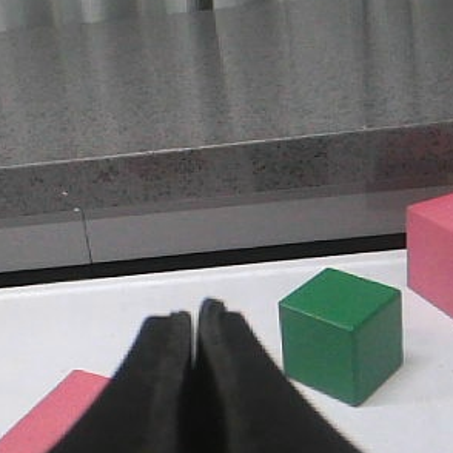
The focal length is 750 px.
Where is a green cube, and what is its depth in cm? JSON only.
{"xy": [339, 332], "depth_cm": 39.2}
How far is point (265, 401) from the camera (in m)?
0.090
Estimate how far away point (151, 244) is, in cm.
57.2
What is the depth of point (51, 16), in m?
1.180
